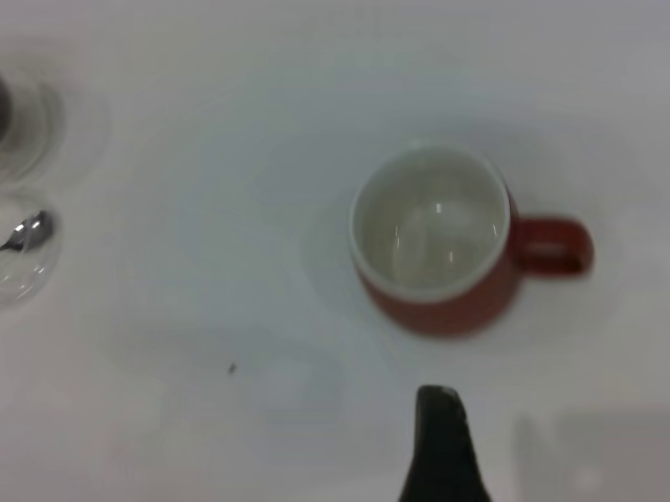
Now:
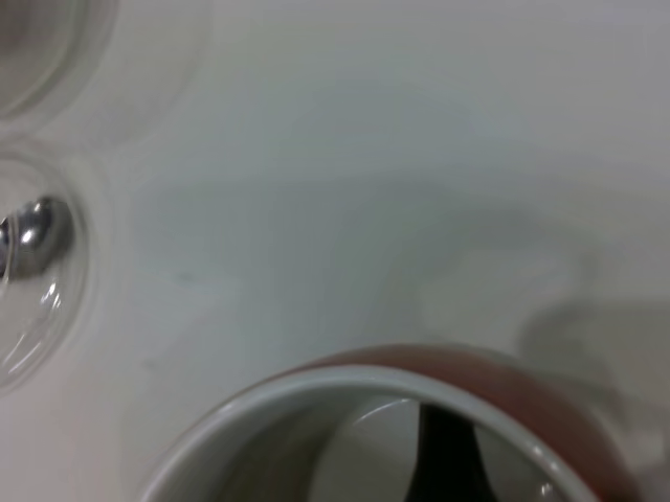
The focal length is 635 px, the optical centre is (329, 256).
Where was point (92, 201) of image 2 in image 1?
[62, 211]
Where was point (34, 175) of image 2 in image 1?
[33, 204]
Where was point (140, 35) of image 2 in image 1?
[80, 136]
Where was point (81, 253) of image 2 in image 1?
[58, 234]
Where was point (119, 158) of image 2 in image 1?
[73, 191]
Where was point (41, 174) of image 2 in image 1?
[36, 203]
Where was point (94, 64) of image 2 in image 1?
[59, 151]
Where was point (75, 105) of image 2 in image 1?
[51, 170]
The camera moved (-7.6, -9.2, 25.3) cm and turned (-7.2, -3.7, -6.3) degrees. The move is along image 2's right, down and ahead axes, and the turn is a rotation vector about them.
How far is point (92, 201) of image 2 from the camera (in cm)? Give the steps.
In image 1: (62, 211)
Lens distortion: small
Corrected for the turn = (62, 211) rotated by (7.2, 3.7, 6.3) degrees = (115, 105)
Disparity in y = 105 - 201 = -96 px
Pixels from centre = 105 - 256 = -151 px
Depth = (focal length * move down - pixels from centre * move ahead) / disparity = (635 * (-9.2) - (-151) * 25.3) / (-96) = (-5842 - (-3820.3)) / (-96) = -2021.7 / (-96) = 21.1 cm
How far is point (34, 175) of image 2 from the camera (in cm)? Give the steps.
In image 1: (33, 204)
Lens distortion: small
Corrected for the turn = (33, 204) rotated by (7.2, 3.7, 6.3) degrees = (88, 95)
Disparity in y = 95 - 175 = -80 px
Pixels from centre = 95 - 256 = -161 px
Depth = (focal length * move down - pixels from centre * move ahead) / disparity = (635 * (-9.2) - (-161) * 25.3) / (-80) = (-5842 - (-4073.3)) / (-80) = -1768.7 / (-80) = 22.1 cm
